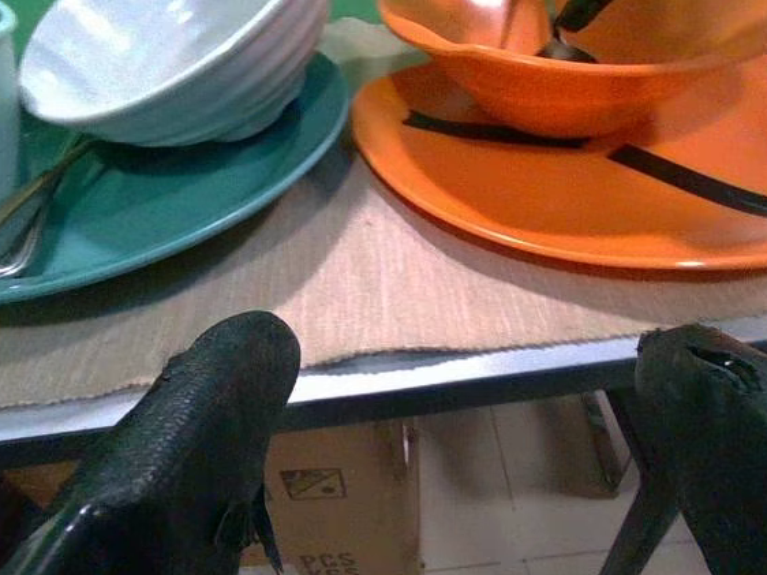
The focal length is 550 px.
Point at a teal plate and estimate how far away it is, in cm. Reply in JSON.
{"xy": [130, 206], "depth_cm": 21.3}
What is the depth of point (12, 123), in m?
0.204
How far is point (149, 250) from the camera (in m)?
0.161
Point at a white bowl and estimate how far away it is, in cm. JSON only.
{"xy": [145, 55], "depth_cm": 25.5}
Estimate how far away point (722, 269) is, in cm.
17.5
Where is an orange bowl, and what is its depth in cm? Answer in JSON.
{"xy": [684, 22], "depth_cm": 24.0}
